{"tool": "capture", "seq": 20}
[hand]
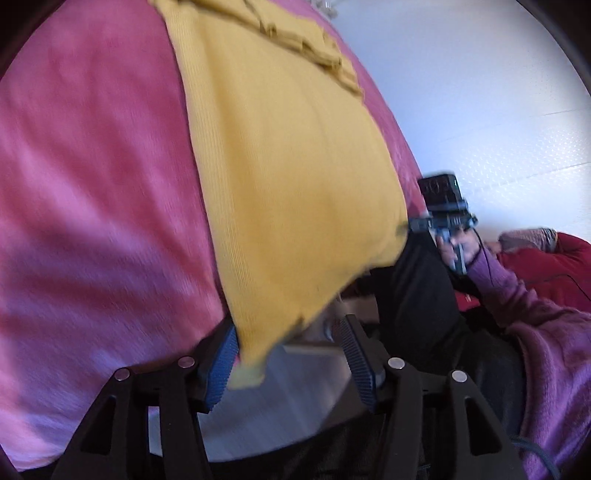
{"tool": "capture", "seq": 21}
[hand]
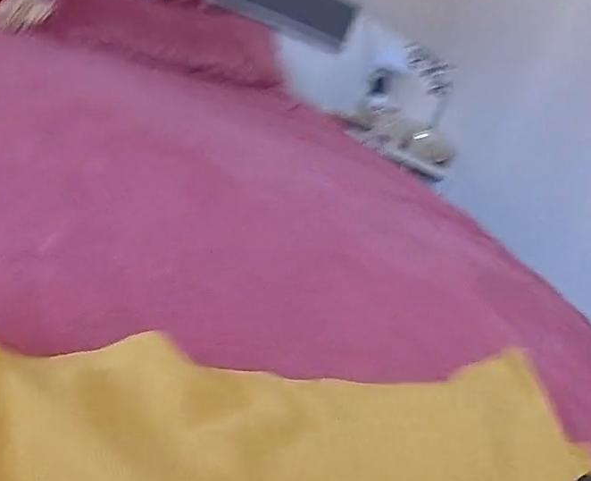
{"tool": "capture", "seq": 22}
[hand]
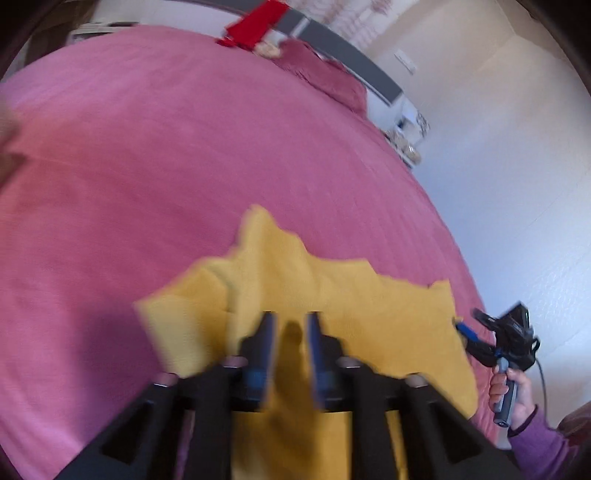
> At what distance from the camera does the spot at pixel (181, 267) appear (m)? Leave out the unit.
0.124
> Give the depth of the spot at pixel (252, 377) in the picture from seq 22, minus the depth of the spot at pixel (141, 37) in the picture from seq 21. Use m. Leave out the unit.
-0.985
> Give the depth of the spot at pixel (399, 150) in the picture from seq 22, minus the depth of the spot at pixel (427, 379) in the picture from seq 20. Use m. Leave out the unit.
1.181
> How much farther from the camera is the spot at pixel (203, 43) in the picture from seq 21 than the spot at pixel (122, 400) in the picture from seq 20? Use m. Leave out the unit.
1.076
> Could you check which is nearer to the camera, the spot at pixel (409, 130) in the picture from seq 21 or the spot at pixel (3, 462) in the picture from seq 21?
spot at pixel (3, 462) in the picture from seq 21
